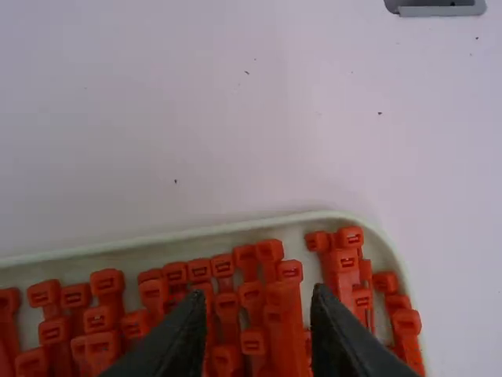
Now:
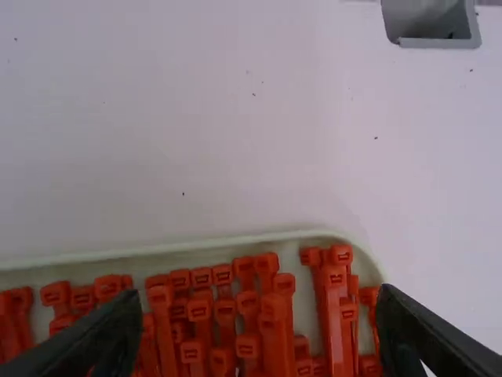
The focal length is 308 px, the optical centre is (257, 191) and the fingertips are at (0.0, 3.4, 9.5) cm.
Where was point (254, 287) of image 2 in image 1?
[257, 277]
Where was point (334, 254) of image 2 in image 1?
[343, 237]
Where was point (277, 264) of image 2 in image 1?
[281, 251]
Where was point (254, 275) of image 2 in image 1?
[257, 264]
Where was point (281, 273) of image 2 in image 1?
[287, 260]
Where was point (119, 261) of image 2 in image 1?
[110, 255]
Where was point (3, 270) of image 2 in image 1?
out of view
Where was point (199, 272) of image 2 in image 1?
[196, 264]
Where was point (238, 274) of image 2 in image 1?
[238, 264]
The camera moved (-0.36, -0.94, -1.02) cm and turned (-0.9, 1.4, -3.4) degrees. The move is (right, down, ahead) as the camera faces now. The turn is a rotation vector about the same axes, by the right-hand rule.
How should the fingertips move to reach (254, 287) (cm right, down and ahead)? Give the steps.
Match in image 1: (257, 277)
Lens distortion: small
With the camera's turn undone = (257, 277) rotated by (0.9, -1.4, 3.4) degrees = (245, 271)
Shift in y = 271 - 287 = -16 px
Pixels from centre = 271 - 191 = 80 px
Depth = (focal length · move down - pixels from centre · move ahead) / shift = (308 · (-0.94) - 80 · (-1.02)) / (-16) = (-289.52 - (-81.6)) / (-16) = -207.92 / (-16) = 13.0 cm
Right of the camera = (x - centre x) · depth / focal length = (254 - 257) · 13.0 / 308 = -0.1 cm
Down from the camera = (y - centre y) · depth / focal length = (287 - 191) · 13.0 / 308 = 4.1 cm
From the fingertips = (right, down, depth) - fingertips = (-0.1, 4.1, 13.0) - (0.0, 3.4, 9.5) = (-0.1, 0.7, 3.5) cm
Between the fingers? no
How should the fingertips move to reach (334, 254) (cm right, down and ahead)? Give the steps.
Match in image 1: (343, 237)
Lens distortion: small
With the camera's turn undone = (343, 237) rotated by (0.9, -1.4, 3.4) degrees = (332, 237)
Shift in y = 237 - 254 = -17 px
Pixels from centre = 237 - 191 = 46 px
Depth = (focal length · move down - pixels from centre · move ahead) / shift = (308 · (-0.94) - 46 · (-1.02)) / (-17) = (-289.52 - (-46.92)) / (-17) = -242.6 / (-17) = 14.3 cm
Right of the camera = (x - centre x) · depth / focal length = (334 - 257) · 14.3 / 308 = 3.6 cm
Down from the camera = (y - centre y) · depth / focal length = (254 - 191) · 14.3 / 308 = 2.9 cm
From the fingertips = (right, down, depth) - fingertips = (3.6, 2.9, 14.3) - (0.0, 3.4, 9.5) = (3.6, -0.5, 4.8) cm
Between the fingers? no
